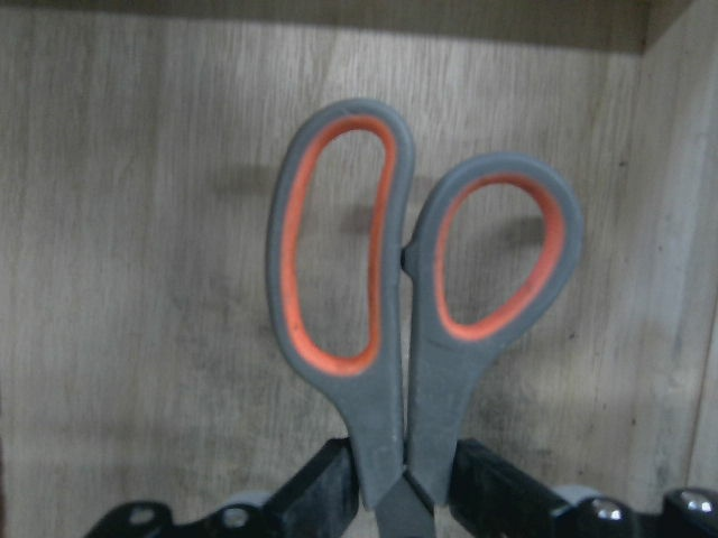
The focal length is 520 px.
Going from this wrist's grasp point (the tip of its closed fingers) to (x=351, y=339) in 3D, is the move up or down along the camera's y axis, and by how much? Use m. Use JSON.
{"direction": "up", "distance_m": 0.035}

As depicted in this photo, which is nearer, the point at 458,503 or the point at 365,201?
the point at 458,503

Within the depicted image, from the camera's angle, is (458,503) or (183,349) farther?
(183,349)

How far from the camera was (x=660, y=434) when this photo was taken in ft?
0.482

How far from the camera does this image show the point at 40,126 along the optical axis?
0.165 metres

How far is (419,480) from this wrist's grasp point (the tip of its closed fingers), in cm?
3.2

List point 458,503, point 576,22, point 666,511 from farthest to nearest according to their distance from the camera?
point 576,22 > point 458,503 > point 666,511

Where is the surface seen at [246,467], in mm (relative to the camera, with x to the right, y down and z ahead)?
(-39, 68, 179)

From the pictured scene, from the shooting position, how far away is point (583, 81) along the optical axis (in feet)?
0.537

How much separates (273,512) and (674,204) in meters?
0.142

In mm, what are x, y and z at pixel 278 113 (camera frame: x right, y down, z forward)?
(-26, -50, 166)

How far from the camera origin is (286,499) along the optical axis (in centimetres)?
11.1

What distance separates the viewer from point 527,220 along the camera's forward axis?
169 millimetres

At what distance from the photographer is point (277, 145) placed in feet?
0.547

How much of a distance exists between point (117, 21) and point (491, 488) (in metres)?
0.171

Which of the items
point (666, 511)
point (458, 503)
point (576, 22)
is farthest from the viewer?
point (576, 22)

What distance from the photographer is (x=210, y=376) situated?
175 millimetres

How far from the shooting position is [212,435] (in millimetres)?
178

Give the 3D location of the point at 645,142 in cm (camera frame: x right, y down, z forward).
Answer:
(9.1, -4.1, 16.6)

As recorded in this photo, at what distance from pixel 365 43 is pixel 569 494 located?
13.6cm

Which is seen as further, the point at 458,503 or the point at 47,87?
the point at 47,87

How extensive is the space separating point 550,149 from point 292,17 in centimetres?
9.1

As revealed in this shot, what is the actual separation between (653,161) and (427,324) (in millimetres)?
98

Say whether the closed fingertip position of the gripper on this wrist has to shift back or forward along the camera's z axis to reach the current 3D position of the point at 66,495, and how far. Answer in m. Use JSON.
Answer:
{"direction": "forward", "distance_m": 0.020}

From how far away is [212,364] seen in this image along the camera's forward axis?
175 mm

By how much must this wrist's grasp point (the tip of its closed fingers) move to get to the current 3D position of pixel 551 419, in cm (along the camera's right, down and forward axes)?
(5.3, -0.7, 1.8)

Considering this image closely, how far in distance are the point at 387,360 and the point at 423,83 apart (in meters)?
0.090
